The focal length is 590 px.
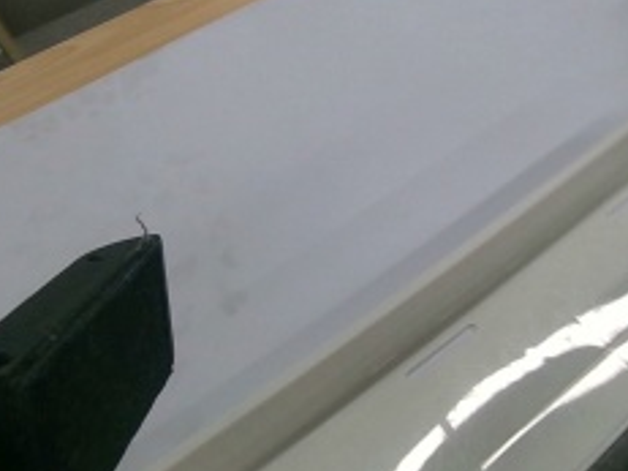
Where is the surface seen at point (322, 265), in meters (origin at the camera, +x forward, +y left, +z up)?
(0.265, -0.004, -0.013)

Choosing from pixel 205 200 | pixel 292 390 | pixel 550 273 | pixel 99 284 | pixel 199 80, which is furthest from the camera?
pixel 199 80

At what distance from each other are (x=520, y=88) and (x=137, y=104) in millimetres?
213

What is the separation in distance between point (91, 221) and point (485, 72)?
220 mm

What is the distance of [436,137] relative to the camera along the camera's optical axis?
0.296 metres

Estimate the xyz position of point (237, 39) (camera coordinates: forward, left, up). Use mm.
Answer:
(364, 46, 120)

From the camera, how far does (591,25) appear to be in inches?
12.84

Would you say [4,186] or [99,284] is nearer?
[99,284]

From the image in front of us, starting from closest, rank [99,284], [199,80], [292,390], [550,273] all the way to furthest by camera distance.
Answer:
[99,284]
[292,390]
[550,273]
[199,80]

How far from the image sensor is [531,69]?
0.313 meters

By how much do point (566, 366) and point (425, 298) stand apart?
0.063 m

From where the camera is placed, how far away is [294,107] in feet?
1.061

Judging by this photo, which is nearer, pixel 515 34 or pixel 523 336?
pixel 523 336

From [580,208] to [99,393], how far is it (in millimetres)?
230

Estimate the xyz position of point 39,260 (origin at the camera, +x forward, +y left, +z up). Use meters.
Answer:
(0.291, 0.129, -0.011)

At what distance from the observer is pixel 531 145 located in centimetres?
28.4

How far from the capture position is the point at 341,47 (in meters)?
0.346

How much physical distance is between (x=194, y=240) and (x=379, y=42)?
16.1cm

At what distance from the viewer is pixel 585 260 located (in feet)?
0.799

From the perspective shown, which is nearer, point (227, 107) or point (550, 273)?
point (550, 273)

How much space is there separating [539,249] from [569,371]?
0.180ft

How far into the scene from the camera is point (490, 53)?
0.325 m

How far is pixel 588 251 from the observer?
246 millimetres
